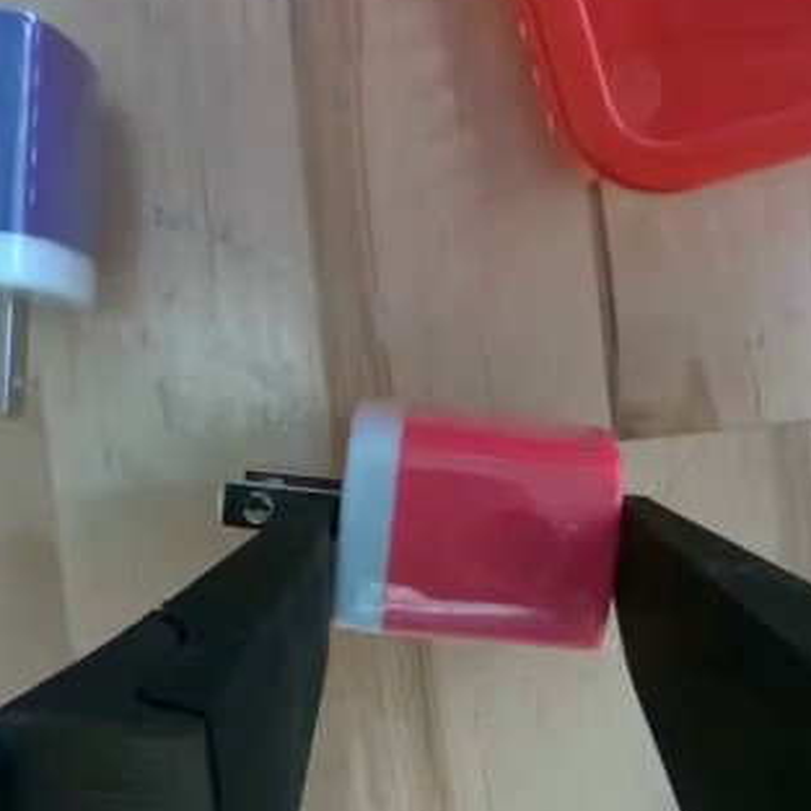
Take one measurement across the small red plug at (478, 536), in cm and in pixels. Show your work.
Physical size ≈ 2.8 cm
Endpoints: (469, 639), (489, 417)
Apparent size = √((489 - 469)² + (639 - 417)²) = 223 px
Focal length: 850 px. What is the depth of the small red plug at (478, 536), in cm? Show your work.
Depth = focal length × physical size / apparent size = 850 × 2.8 / 223 = 10.7 cm
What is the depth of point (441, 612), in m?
0.106
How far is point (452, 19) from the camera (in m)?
0.132
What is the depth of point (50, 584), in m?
0.132
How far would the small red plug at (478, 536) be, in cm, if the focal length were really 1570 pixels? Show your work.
Depth = focal length × physical size / apparent size = 1570 × 2.8 / 223 = 19.7 cm
